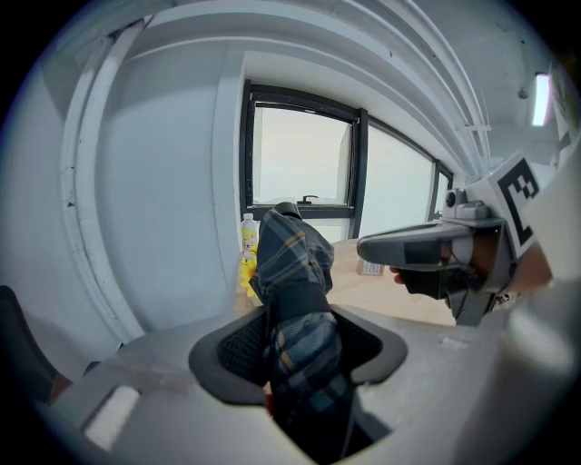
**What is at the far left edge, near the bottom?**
It looks like part of a dark chair.

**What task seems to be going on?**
Gripping or moving a plaid fabric item

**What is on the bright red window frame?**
The window frame is black, not red; a small dark latch is on it.

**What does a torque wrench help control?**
How tightly a bolt is turned

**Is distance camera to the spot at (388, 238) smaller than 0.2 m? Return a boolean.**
true

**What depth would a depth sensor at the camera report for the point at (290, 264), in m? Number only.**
0.089

